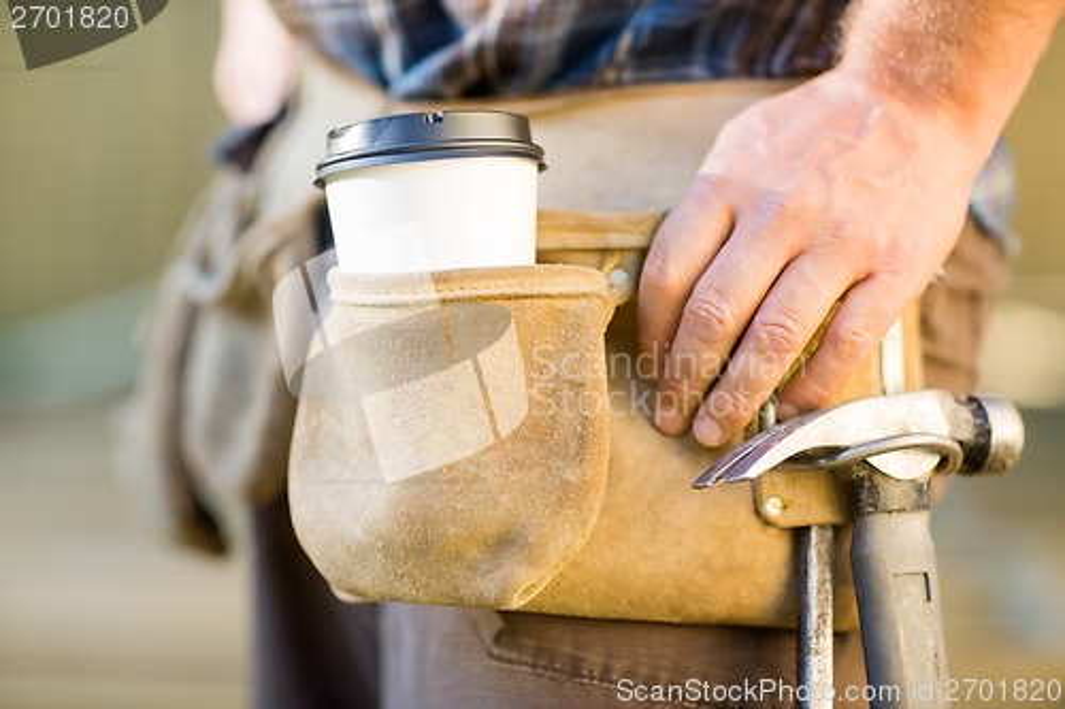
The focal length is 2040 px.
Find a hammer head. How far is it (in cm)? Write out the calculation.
Location: (878, 433)
Edges: (695, 484), (1023, 424)
Apparent span = √((1023 − 695)² + (484 − 424)²) = 333 px
Real span ≈ 13.9 cm
Distance = focal length × real span ÷ apparent span = 2040 × 13.9 ÷ 333 = 85.2 cm
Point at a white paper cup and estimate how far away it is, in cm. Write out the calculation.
Location: (433, 192)
Edges: (326, 199), (535, 186)
Apparent span = √((535 − 326)² + (199 − 186)²) = 209 px
Real span ≈ 8.3 cm
Distance = focal length × real span ÷ apparent span = 2040 × 8.3 ÷ 209 = 81.0 cm
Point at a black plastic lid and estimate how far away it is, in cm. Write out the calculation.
Location: (429, 139)
Edges: (326, 147), (529, 130)
Apparent span = √((529 − 326)² + (147 − 130)²) = 204 px
Real span ≈ 8.0 cm
Distance = focal length × real span ÷ apparent span = 2040 × 8.0 ÷ 204 = 80.0 cm
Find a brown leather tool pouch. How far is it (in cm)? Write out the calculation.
Location: (525, 448)
Edges: (307, 358), (848, 584)
Apparent span = √((848 − 307)² + (584 − 358)²) = 586 px
Real span ≈ 24.1 cm
Distance = focal length × real span ÷ apparent span = 2040 × 24.1 ÷ 586 = 83.9 cm
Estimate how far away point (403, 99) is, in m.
1.015
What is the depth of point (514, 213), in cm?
82.1
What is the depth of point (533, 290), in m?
0.825
